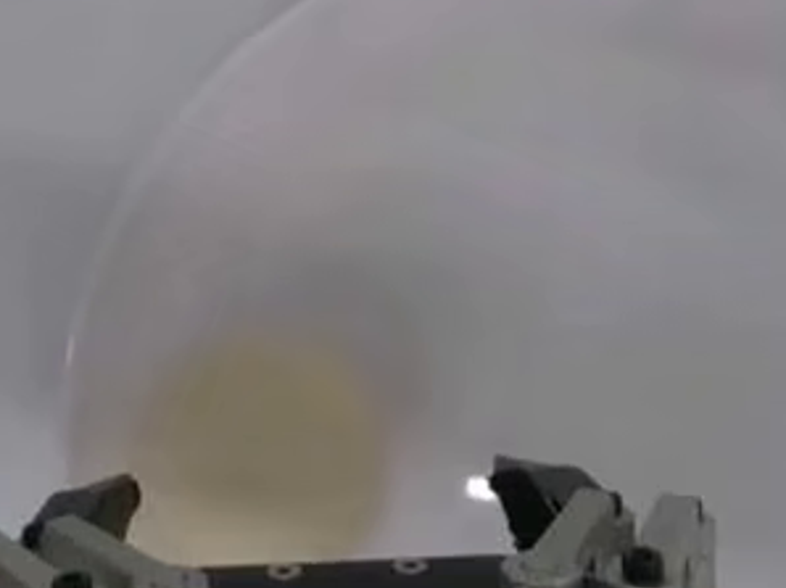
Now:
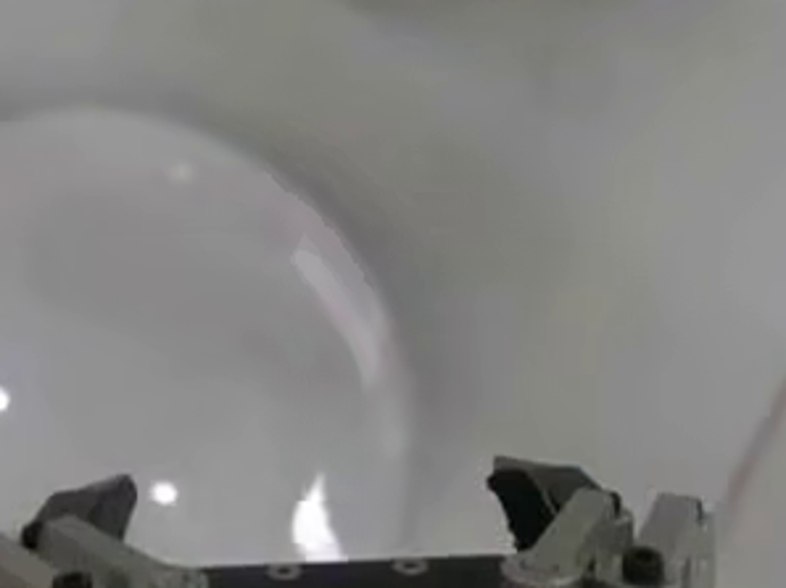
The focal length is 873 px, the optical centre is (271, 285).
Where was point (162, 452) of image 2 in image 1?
[670, 448]
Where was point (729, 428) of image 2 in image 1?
out of view
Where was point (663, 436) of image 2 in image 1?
out of view
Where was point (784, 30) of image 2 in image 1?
out of view
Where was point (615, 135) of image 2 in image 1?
out of view
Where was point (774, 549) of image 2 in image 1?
out of view
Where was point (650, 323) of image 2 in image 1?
out of view
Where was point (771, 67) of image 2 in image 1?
out of view
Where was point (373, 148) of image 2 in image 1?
out of view
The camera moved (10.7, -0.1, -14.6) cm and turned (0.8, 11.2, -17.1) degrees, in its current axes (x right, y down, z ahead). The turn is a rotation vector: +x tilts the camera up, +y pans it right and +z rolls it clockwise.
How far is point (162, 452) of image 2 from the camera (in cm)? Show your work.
Same point in image 1: (670, 448)
Lens distortion: small
Corrected for the turn = (670, 448) rotated by (-0.8, -11.2, 17.1) degrees = (420, 530)
Disparity in x = 420 - 162 = 258 px
Pixels from centre = 420 - 271 = 149 px
Depth = (focal length * move right - pixels from centre * move ahead) / disparity = (873 * 10.7 - 149 * (-14.6)) / 258 = (9341.1 - (-2175.4)) / 258 = 11516.5 / 258 = 44.6 cm
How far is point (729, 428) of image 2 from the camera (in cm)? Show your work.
Same point in image 1: out of view, so can't triangulate
Depth by eye: about 50.3 cm
